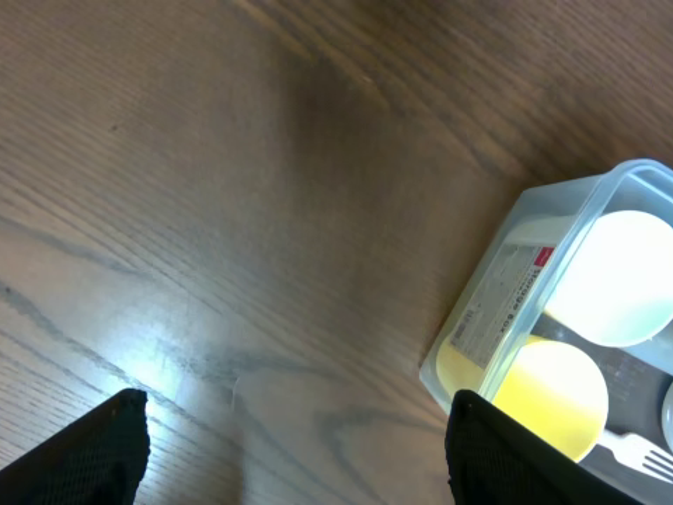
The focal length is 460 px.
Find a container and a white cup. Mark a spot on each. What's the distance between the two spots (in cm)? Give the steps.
Container: pixel (494, 317), depth ≈ 26.7 cm
White cup: pixel (619, 293), depth ≈ 24.8 cm
Gap in the image plane ≈ 6.3 cm
Depth gap = 26.7 - 24.8 = 1.9 cm
Straight-line distance = sqrt(gap in the image plane^2 + depth gap^2) = sqrt(6.3^2 + 1.9^2) = 6.6 cm
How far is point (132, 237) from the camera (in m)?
0.303
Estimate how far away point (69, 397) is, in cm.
30.9
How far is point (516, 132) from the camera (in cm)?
32.2
